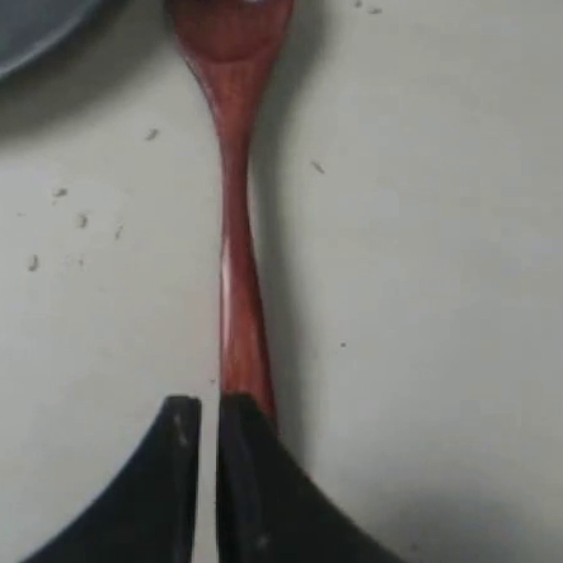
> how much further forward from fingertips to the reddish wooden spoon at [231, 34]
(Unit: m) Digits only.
0.105
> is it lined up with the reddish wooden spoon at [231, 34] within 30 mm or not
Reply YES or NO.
NO
